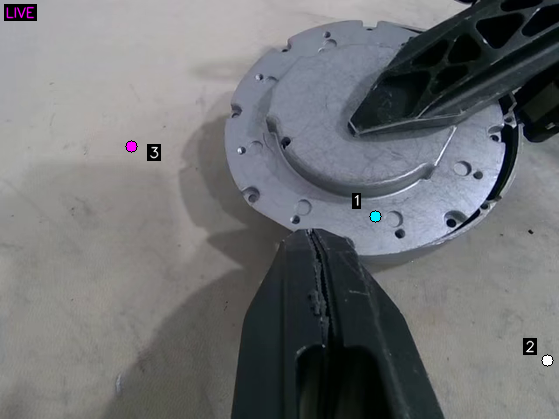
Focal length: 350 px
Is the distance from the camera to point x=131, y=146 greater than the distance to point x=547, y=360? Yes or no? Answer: yes
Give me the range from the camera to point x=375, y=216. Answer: approximately 104 mm
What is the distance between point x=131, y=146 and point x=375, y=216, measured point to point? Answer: approximately 116 mm
